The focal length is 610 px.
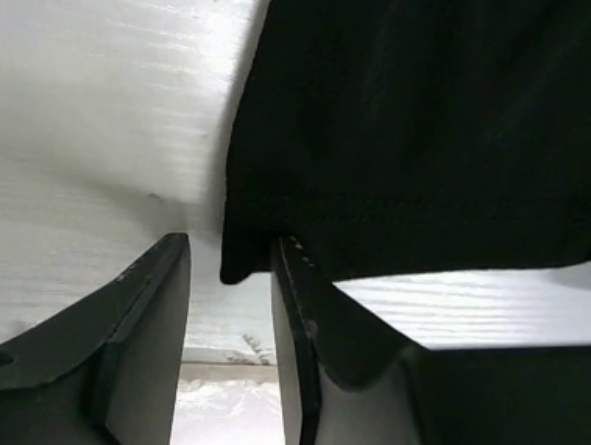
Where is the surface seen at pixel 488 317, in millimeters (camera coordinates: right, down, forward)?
(66, 32, 217)

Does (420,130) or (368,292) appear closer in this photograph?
(420,130)

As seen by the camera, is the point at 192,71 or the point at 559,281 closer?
the point at 192,71

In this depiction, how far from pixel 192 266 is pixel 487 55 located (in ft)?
0.302

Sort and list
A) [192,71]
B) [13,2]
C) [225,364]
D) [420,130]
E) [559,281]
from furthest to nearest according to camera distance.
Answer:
1. [559,281]
2. [225,364]
3. [420,130]
4. [192,71]
5. [13,2]

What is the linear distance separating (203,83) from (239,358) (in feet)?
0.296

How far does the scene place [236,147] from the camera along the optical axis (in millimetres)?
143

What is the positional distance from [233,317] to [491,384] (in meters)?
0.147

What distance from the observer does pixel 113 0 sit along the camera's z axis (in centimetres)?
11.6

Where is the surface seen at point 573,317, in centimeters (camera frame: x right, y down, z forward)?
(10.1, 3.5, 23.4)

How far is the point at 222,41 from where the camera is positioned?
0.423 feet

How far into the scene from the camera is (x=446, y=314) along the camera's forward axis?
208mm

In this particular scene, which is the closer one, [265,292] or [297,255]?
[297,255]

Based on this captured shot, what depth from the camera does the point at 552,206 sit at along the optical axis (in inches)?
7.48

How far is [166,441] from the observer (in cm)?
11.8

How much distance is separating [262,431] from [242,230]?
0.085 m

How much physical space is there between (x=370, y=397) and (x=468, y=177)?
13.7cm

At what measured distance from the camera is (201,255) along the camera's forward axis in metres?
0.160

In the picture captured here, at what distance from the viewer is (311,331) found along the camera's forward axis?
8.6 cm

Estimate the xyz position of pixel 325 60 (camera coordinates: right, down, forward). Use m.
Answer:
(0.007, -0.037, 0.138)

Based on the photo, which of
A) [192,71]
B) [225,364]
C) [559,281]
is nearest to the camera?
[192,71]

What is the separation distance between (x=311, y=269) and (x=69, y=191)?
0.199ft

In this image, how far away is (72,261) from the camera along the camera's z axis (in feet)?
0.484
